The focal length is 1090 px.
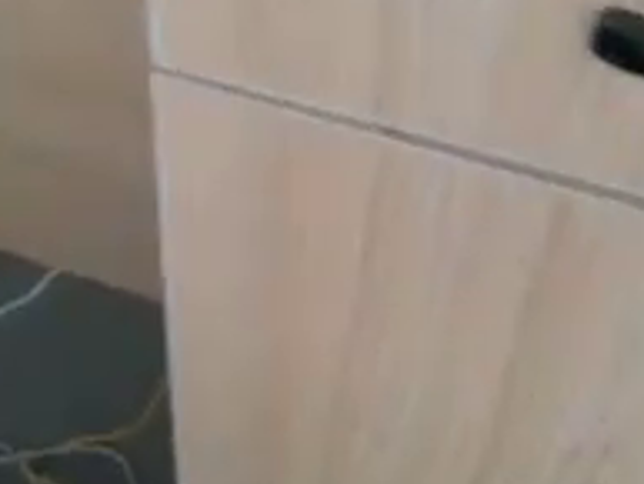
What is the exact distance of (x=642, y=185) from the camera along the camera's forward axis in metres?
0.384

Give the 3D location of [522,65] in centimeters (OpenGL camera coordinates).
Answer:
(6.5, 5.7, -36.3)

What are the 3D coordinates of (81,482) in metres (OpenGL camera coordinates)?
(-0.260, -0.261, -1.172)

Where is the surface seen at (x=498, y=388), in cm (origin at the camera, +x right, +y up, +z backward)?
(7.9, -6.6, -49.9)

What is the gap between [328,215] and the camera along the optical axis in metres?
0.448

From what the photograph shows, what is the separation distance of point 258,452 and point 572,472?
0.584ft

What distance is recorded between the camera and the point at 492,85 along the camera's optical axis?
373 mm

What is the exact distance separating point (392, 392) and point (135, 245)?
0.804 meters

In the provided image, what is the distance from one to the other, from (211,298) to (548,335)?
0.517 feet

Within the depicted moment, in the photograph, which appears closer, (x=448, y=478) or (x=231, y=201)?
(x=231, y=201)

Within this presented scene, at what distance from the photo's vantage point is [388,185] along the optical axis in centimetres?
42.4

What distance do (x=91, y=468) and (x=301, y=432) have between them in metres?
0.662

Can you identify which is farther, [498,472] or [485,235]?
[498,472]

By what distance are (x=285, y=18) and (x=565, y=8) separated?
0.095m

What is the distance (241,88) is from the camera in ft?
1.351

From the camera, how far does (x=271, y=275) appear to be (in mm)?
491

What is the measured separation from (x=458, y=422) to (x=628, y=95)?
0.217m

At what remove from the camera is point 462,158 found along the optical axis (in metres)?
0.402

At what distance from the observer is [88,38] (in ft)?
3.528

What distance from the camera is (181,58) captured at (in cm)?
41.0
